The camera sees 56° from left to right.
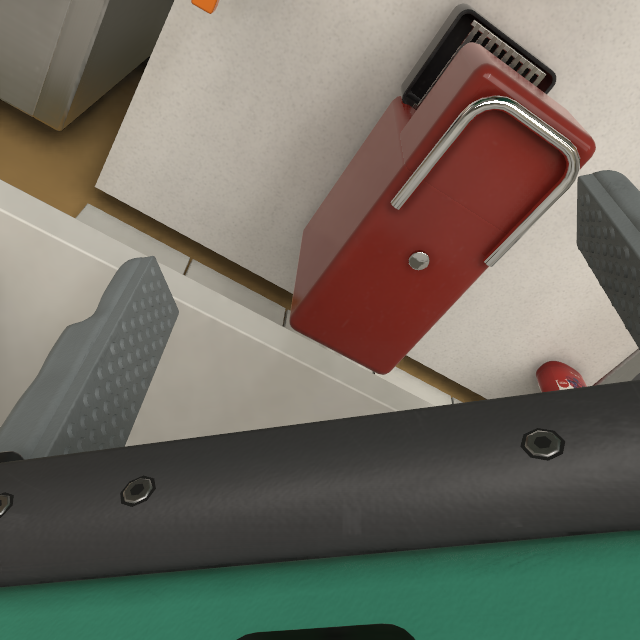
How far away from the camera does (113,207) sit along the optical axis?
81.7cm

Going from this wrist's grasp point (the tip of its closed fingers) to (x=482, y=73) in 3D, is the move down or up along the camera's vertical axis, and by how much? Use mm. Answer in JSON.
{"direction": "up", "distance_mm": 176}

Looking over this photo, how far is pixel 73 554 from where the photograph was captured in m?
0.072

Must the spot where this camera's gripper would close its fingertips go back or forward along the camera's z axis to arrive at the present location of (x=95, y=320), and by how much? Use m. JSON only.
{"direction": "back", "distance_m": 0.021}

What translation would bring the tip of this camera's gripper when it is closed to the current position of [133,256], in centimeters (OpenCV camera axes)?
(-8.8, -0.7, 8.6)

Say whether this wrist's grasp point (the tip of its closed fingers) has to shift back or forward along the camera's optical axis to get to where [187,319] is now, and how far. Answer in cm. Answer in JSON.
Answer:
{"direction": "forward", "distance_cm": 8.9}

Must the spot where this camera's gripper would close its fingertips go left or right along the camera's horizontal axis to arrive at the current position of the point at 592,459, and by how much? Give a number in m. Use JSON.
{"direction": "right", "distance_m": 0.019}

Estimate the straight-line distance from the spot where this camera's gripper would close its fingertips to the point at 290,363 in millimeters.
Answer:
109

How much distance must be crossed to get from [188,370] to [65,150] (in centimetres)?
70.2

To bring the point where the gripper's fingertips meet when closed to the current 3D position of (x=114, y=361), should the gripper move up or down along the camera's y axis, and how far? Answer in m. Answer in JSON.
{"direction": "down", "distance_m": 0.028}

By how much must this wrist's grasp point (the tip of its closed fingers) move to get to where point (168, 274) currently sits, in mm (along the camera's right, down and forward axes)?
(-74, 0, 91)

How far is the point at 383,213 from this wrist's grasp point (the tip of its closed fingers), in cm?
39.8

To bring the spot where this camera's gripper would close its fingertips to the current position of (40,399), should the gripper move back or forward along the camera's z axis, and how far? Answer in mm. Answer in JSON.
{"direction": "back", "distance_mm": 42}

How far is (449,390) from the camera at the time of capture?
969 mm

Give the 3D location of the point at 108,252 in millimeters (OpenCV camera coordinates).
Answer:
(-85, -27, 243)

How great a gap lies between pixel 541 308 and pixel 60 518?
868 mm

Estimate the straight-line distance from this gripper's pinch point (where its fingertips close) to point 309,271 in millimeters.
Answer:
493

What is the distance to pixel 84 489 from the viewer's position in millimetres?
81

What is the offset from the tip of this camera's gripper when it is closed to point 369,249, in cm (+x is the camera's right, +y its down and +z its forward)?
(3.6, -4.8, 40.9)

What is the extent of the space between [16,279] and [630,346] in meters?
0.881
